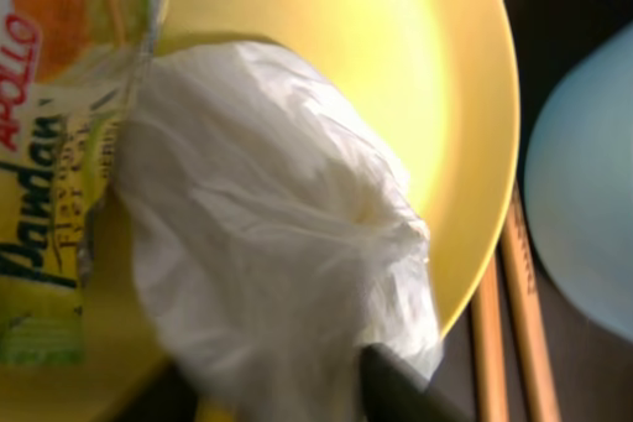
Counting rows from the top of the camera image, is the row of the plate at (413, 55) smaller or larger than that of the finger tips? smaller
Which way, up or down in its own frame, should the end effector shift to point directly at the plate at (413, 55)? up
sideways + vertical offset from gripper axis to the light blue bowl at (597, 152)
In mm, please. 85 mm to the right, 43 mm up
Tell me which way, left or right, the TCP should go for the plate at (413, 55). right
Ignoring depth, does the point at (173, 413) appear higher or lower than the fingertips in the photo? lower
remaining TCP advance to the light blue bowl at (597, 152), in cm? about 3.1 cm
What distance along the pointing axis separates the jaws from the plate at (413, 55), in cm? about 6.2 cm
